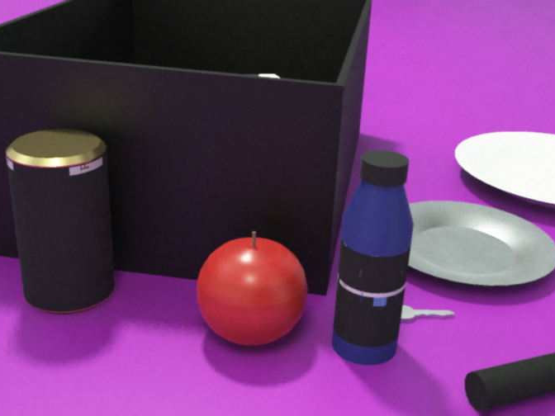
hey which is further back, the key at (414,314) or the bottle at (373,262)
the key
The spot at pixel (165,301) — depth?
21.8 inches
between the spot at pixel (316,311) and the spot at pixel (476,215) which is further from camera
the spot at pixel (476,215)
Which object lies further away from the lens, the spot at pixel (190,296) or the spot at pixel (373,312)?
the spot at pixel (190,296)
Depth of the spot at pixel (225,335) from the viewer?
19.2 inches
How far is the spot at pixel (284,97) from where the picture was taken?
20.0 inches
